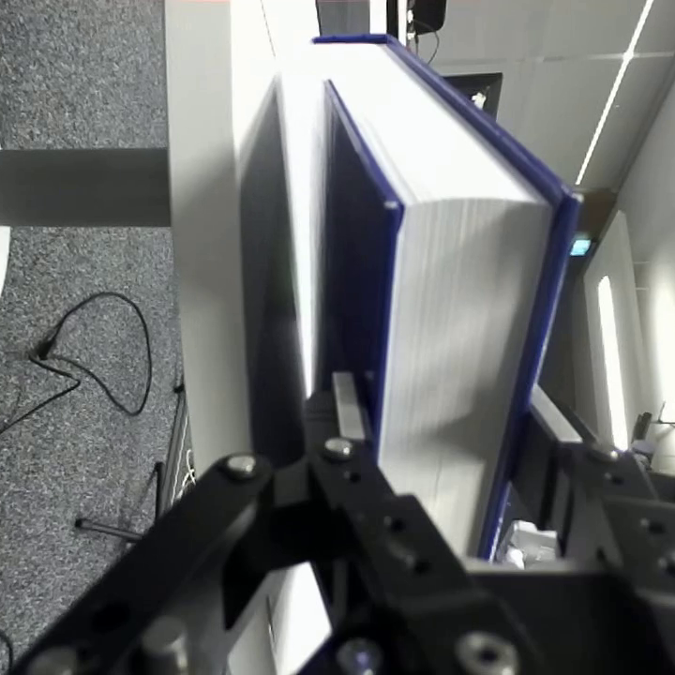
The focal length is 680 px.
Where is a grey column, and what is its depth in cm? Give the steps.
Pixel: (18, 188)
Edge pixels: (15, 150), (15, 226)
Size in the image = 226 - 150 = 76 px
Real size ~ 8.5 cm
Depth = focal length * real size / size in the image = 680 * 8.5 / 76 = 76.1 cm
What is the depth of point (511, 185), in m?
0.136
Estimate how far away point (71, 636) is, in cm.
8.1
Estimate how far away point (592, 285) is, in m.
5.134
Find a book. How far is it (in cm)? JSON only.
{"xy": [430, 212], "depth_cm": 12.9}
